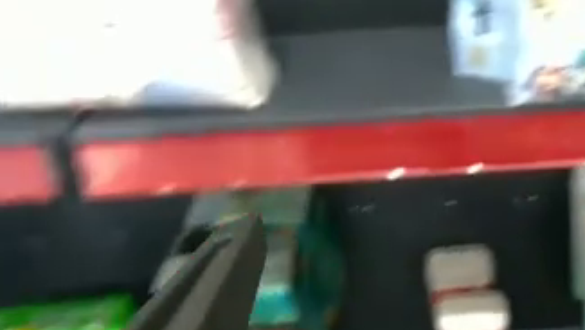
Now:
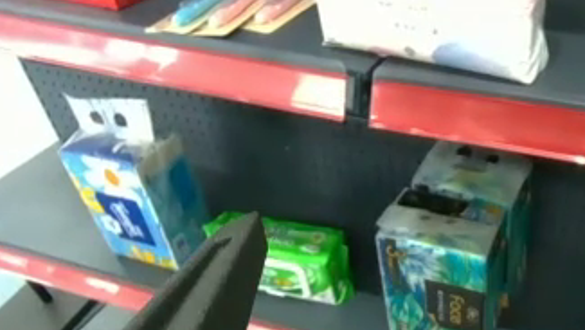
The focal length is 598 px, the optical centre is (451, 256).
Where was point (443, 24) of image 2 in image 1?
[134, 64]
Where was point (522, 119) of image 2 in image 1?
[260, 150]
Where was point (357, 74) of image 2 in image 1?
[50, 143]
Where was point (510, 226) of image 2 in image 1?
[308, 241]
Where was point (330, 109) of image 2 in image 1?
[34, 189]
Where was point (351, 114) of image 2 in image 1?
[64, 189]
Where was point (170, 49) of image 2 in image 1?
out of view
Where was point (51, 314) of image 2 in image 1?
out of view
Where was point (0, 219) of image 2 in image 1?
out of view
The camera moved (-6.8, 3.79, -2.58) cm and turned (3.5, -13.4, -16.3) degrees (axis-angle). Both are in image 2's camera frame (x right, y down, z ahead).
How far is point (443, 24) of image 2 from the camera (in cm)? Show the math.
Same point in image 1: (134, 64)
Lens distortion: small
Without the rotation = (134, 64) rotated by (-3.5, 13.4, 16.3) degrees = (352, 62)
Disparity in x = 352 - 443 = -91 px
Pixels from centre = 352 - 451 = -99 px
Depth = (focal length * move right - pixels from centre * move ahead) / disparity = (598 * (-6.8) - (-99) * (-2.58)) / (-91) = (-4066.4 - 255.42) / (-91) = -4321.82 / (-91) = 47.5 cm
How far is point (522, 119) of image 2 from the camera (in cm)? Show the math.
Same point in image 1: (260, 150)
Lens distortion: small
Without the rotation = (260, 150) rotated by (-3.5, 13.4, 16.3) degrees = (435, 163)
Disparity in x = 435 - 522 = -87 px
Pixels from centre = 435 - 451 = -16 px
Depth = (focal length * move right - pixels from centre * move ahead) / disparity = (598 * (-6.8) - (-16) * (-2.58)) / (-87) = (-4066.4 - 41.28) / (-87) = -4107.68 / (-87) = 47.2 cm
